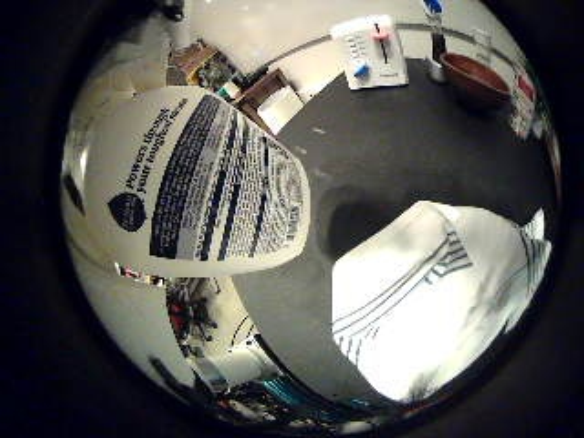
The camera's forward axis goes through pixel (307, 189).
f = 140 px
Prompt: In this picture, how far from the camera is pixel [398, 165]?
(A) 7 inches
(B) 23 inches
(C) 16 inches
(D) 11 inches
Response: A

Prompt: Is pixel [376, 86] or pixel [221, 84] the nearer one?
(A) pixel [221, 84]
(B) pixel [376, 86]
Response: B

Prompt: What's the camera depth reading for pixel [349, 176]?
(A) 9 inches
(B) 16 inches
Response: A

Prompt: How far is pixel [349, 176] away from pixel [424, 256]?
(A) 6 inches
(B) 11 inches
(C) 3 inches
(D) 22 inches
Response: A

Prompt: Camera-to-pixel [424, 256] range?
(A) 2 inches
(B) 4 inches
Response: B

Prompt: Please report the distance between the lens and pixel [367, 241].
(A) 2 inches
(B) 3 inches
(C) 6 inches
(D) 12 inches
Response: C

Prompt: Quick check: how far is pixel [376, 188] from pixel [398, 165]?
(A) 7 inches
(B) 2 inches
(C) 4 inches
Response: B

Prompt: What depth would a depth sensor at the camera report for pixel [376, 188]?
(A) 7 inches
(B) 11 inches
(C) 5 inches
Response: A

